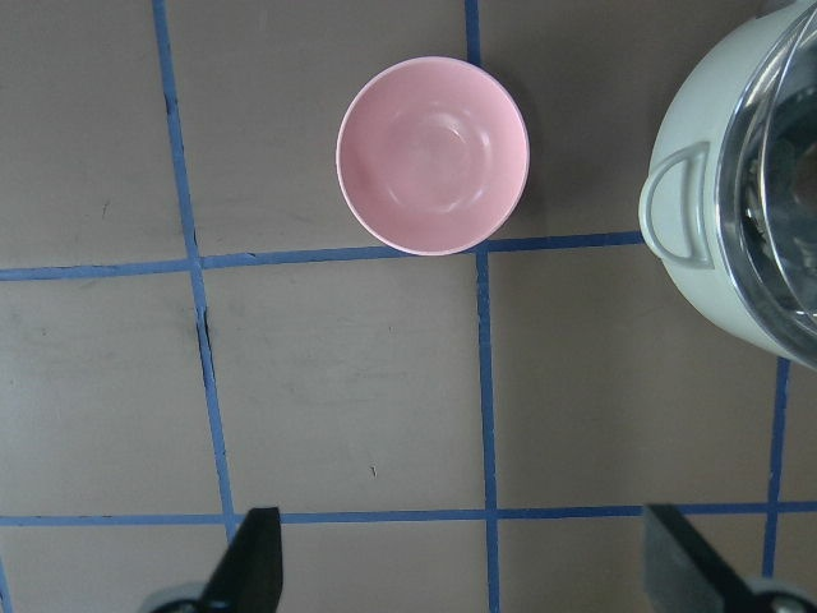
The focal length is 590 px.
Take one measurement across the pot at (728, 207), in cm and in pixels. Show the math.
Actual size ≈ 19.2 cm
Edges: (728, 36), (728, 331)
Size in pixels = 331 − 36 = 295 px
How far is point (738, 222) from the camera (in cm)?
33.8
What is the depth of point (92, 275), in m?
0.502
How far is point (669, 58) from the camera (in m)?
0.435
